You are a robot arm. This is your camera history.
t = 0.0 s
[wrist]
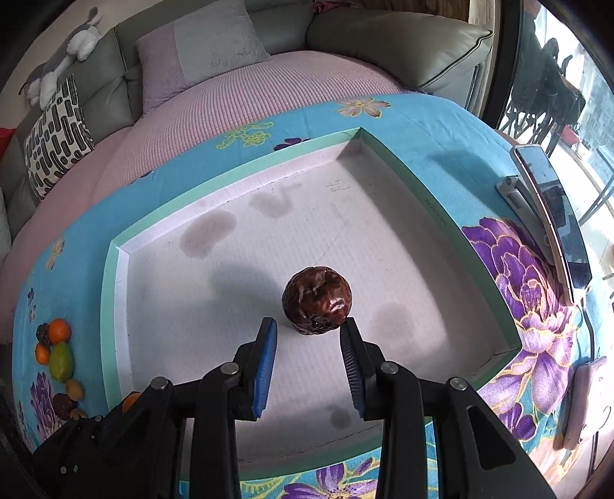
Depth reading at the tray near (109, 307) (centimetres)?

Seen from the camera, the tray near (109, 307) lies at a depth of 17.4cm.

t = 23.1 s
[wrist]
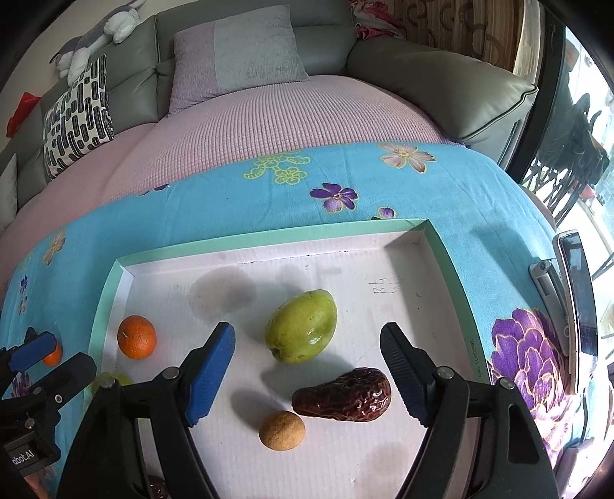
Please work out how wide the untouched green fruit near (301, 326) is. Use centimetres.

The estimated width of the untouched green fruit near (301, 326) is 4.7cm.

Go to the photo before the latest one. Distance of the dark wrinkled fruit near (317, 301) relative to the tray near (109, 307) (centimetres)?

From the tray near (109, 307) to the dark wrinkled fruit near (317, 301) it is 21.2cm.

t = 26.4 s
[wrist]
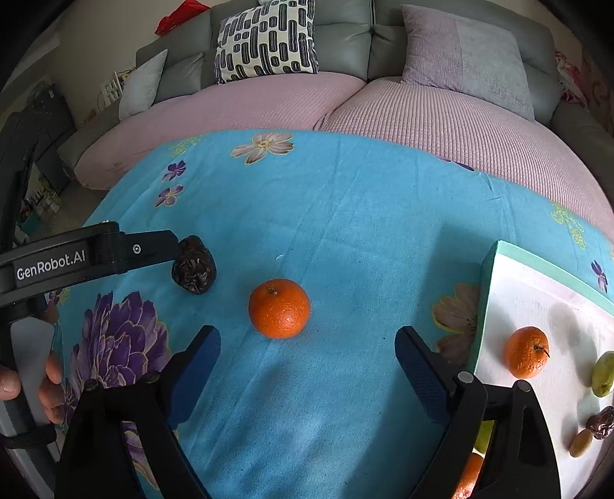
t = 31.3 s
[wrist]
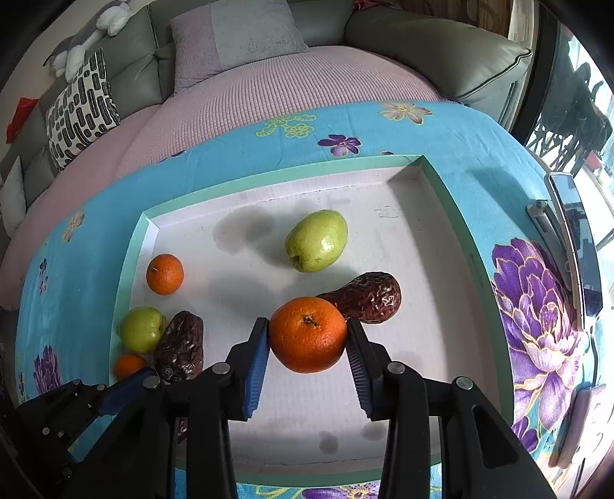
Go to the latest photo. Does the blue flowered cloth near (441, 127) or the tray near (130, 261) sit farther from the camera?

When the blue flowered cloth near (441, 127) and the tray near (130, 261) are compared by camera distance, the farther is the blue flowered cloth.

